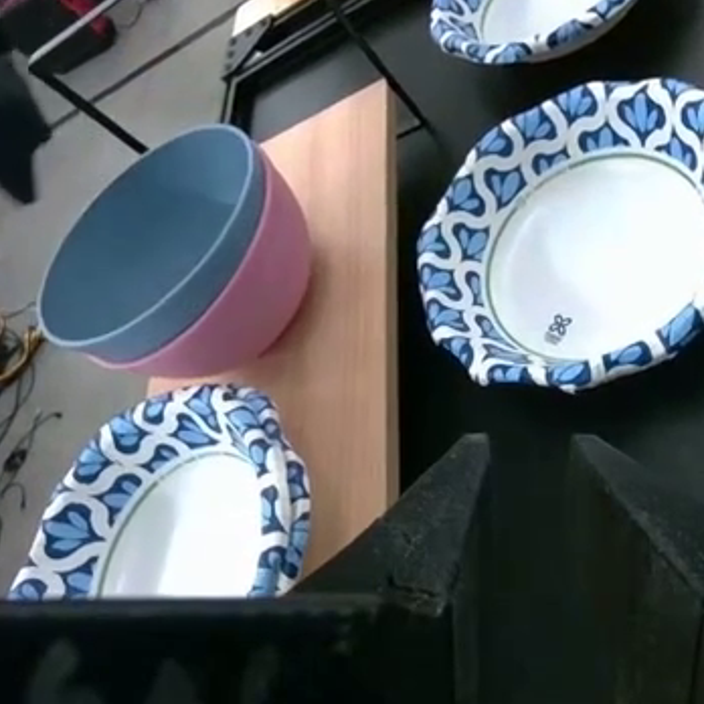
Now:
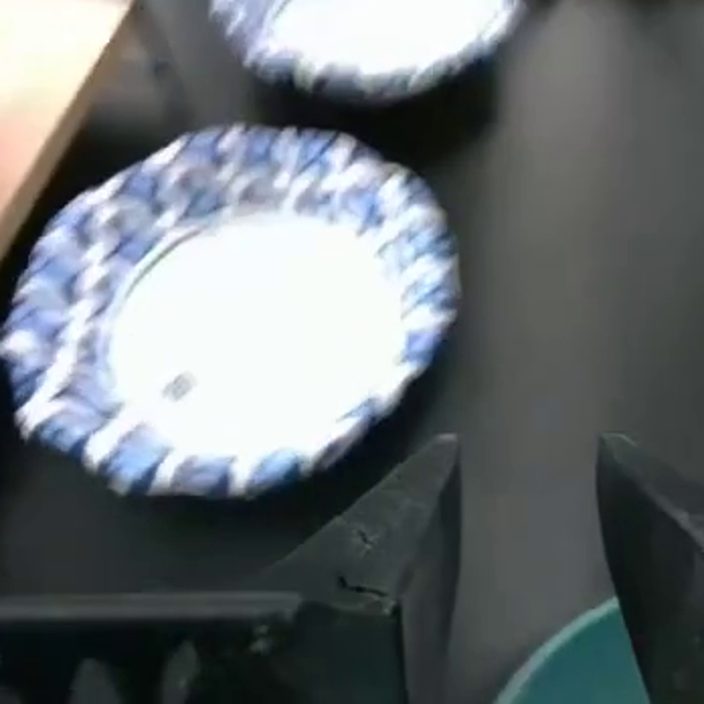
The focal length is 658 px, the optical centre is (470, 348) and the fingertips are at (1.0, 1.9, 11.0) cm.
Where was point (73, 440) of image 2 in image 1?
[517, 376]
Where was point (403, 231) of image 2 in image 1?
[684, 112]
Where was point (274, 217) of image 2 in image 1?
[568, 165]
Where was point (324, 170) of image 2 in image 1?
[593, 106]
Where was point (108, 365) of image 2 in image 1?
[503, 328]
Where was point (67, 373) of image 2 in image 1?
[481, 342]
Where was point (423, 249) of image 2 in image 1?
out of view
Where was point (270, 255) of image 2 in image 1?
[577, 201]
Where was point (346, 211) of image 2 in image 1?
[626, 124]
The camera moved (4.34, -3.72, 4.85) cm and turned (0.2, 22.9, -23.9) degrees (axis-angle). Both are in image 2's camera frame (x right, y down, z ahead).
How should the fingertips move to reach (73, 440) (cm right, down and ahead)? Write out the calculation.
Match in image 1: (517, 376)
Lens distortion: small
With the camera's turn undone = (517, 376) rotated by (-0.2, -22.9, 23.9) degrees = (237, 341)
Parallax in x = 237 - 73 = 164 px
Pixels from centre = 237 - 470 = -233 px
Depth = (focal length * move right - pixels from centre * move ahead) / parallax = (658 * 4.34 - (-233) * 4.85) / 164 = (2855.72 - (-1130.05)) / 164 = 3985.77 / 164 = 24.3 cm
Right of the camera = (x - centre x) * depth / focal length = (73 - 470) * 24.3 / 658 = -14.7 cm
Down from the camera = (y - centre y) * depth / focal length = (440 - 348) * 24.3 / 658 = 3.4 cm
Offset = (right, down, depth) - fingertips = (-14.7, 3.4, 24.3) - (1.0, 1.9, 11.0) = (-15.7, 1.5, 13.3) cm
Between the fingers? no
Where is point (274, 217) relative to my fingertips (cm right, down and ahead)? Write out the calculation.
Match in image 1: (568, 165)
Lens distortion: small
With the camera's turn undone = (568, 165) rotated by (-0.2, -22.9, 23.9) degrees = (375, 168)
Parallax in x = 375 - 274 = 101 px
Pixels from centre = 375 - 470 = -95 px
Depth = (focal length * move right - pixels from centre * move ahead) / parallax = (658 * 4.34 - (-95) * 4.85) / 101 = (2855.72 - (-460.75)) / 101 = 3316.47 / 101 = 32.8 cm
Right of the camera = (x - centre x) * depth / focal length = (274 - 470) * 32.8 / 658 = -9.8 cm
Down from the camera = (y - centre y) * depth / focal length = (217 - 348) * 32.8 / 658 = -6.5 cm
Offset = (right, down, depth) - fingertips = (-9.8, -6.5, 32.8) - (1.0, 1.9, 11.0) = (-10.8, -8.4, 21.8) cm
Between the fingers? no
